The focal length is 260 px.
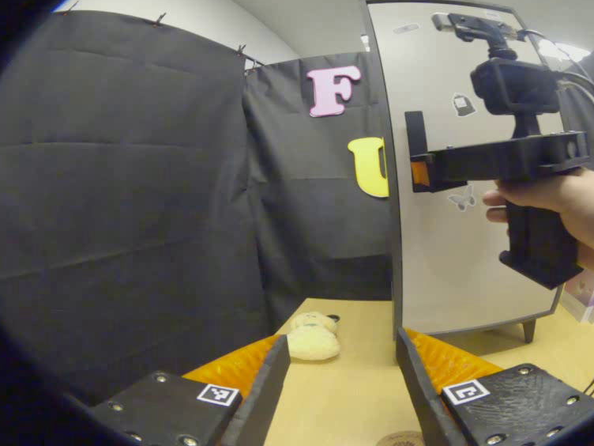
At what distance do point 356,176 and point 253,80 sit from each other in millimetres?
917

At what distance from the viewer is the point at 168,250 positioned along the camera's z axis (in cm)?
88.5

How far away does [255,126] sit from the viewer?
1239mm

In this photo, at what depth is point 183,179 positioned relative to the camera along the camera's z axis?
958mm

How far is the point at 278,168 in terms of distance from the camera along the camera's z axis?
120.2cm

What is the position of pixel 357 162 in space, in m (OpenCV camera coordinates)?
(0.273, -0.313, 1.095)

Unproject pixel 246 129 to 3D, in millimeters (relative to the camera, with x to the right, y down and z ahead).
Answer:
(-291, -575, 1286)

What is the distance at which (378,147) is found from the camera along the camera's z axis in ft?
3.50

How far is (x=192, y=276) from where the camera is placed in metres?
0.96

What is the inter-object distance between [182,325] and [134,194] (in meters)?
0.59

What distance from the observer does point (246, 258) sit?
1.20 meters

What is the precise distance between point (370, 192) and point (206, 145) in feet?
2.57

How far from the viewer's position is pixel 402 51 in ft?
1.12

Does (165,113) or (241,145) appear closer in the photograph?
(165,113)

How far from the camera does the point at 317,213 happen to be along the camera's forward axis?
114.3cm

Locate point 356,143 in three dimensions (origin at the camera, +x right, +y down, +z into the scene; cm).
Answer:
(27.4, -42.2, 110.1)

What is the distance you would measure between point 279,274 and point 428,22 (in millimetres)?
1264

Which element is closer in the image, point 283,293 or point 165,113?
point 165,113

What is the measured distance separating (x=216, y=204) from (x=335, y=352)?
832 millimetres

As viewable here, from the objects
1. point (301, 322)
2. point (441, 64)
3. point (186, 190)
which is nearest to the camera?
point (441, 64)

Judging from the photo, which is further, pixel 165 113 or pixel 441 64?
pixel 165 113

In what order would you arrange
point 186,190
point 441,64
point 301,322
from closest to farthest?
point 441,64
point 301,322
point 186,190

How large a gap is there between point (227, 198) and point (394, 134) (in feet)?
2.99
